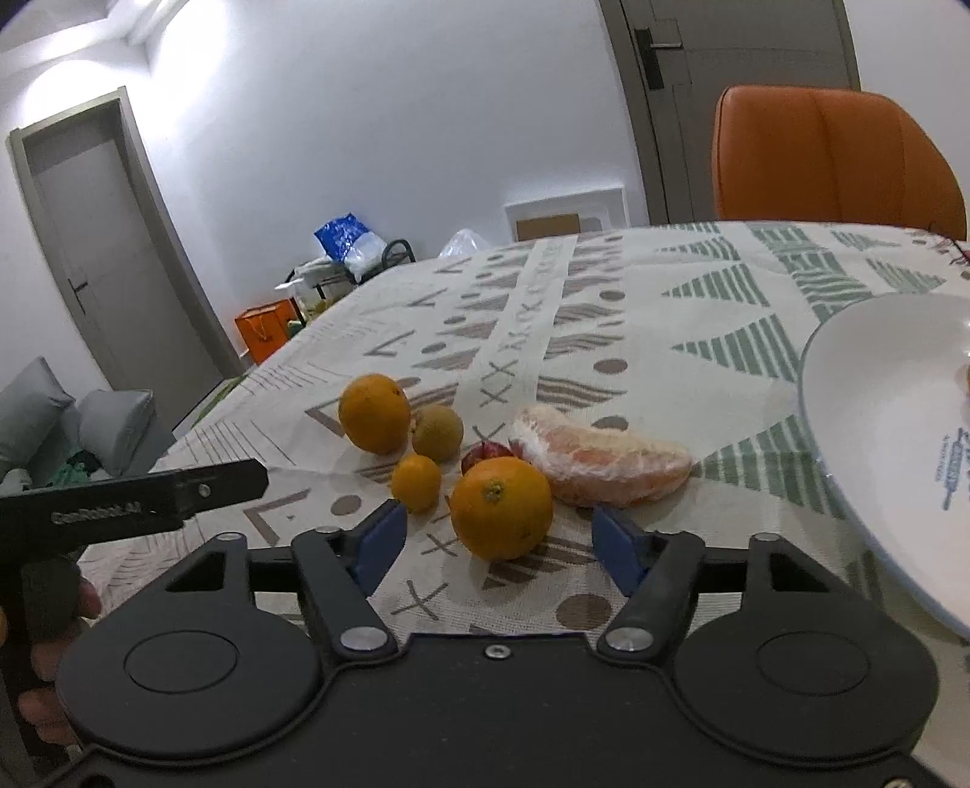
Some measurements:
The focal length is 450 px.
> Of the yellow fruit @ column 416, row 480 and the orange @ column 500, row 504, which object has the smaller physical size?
the yellow fruit
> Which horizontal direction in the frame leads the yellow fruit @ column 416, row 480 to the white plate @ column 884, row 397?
right
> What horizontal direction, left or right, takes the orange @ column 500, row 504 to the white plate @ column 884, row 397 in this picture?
right
